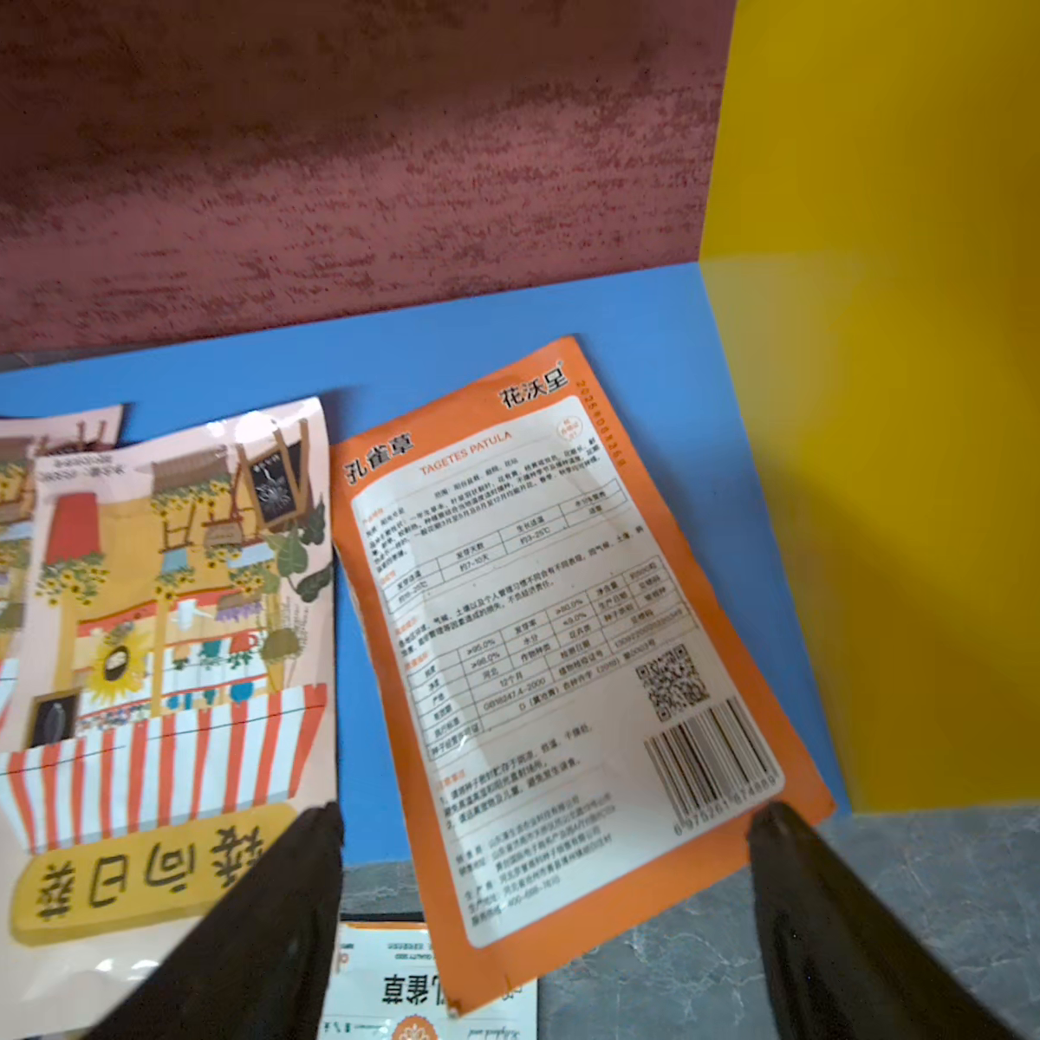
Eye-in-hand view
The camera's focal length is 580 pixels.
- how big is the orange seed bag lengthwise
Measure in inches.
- 6.8 in
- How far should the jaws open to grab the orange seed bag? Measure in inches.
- 4.3 in
